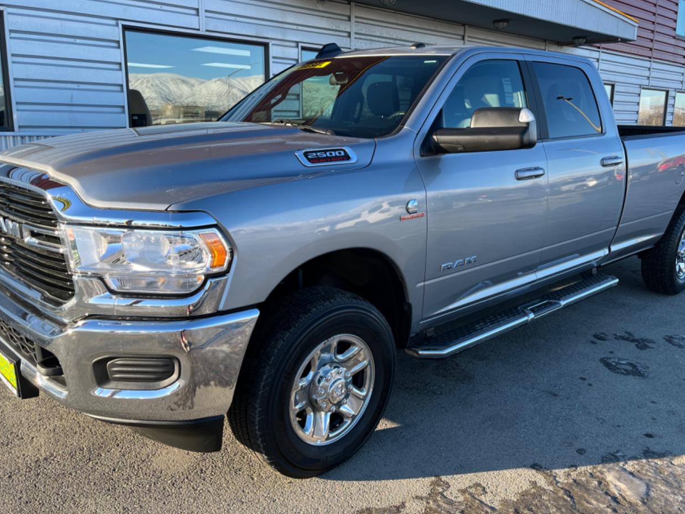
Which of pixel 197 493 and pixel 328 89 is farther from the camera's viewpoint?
pixel 328 89

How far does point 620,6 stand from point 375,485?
51.8ft

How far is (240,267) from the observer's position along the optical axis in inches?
90.5

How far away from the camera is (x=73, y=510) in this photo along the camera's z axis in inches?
102

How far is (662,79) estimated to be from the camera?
17.1 metres

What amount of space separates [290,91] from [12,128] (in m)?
3.65

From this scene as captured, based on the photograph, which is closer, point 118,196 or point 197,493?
point 118,196

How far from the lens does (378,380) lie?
2957 mm

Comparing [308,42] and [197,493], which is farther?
[308,42]

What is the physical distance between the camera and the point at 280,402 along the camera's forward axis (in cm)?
253

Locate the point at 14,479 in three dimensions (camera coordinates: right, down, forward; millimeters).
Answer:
(-1507, 1022, 2826)

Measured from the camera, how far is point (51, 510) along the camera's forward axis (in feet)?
8.54

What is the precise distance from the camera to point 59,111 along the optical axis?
6.39 m

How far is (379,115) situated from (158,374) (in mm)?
1812

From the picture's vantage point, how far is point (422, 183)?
2979 millimetres

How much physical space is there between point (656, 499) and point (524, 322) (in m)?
1.26

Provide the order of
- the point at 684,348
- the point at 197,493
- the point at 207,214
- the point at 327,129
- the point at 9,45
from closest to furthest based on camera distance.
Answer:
the point at 207,214 → the point at 197,493 → the point at 327,129 → the point at 684,348 → the point at 9,45

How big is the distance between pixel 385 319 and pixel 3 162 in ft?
6.52

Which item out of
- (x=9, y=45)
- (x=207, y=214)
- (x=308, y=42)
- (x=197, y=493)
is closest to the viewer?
(x=207, y=214)

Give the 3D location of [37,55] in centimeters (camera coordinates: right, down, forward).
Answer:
(-310, -205, 612)

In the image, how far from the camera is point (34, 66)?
20.1 feet

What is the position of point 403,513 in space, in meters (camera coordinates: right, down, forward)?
(0.26, 1.10, 2.60)

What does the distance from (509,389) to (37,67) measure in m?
5.54
